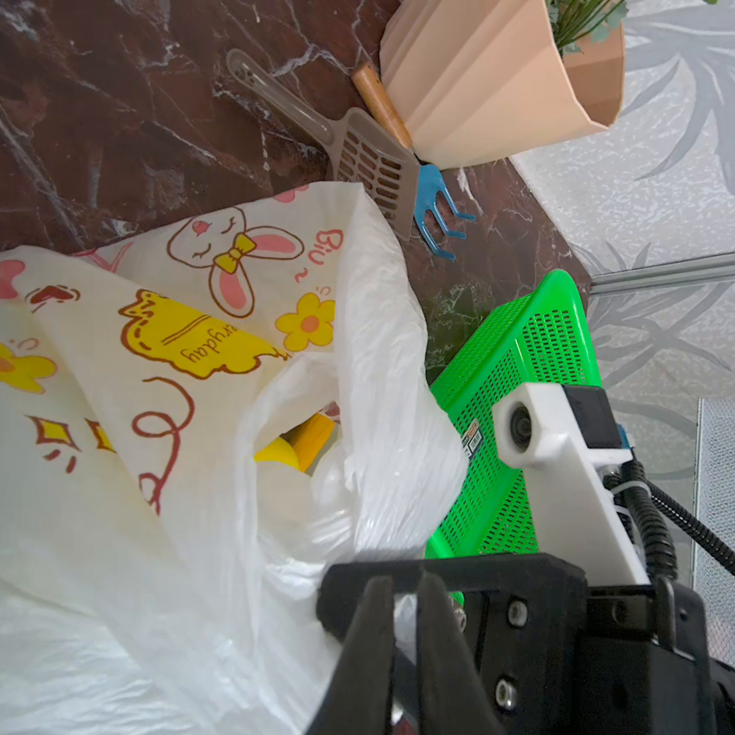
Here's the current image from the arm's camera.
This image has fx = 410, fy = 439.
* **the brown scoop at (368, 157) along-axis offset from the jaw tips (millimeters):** 390
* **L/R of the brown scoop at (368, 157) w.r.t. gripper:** left
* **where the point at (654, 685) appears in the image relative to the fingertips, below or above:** below
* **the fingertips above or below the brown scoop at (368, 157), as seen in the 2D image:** below
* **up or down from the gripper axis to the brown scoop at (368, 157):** up
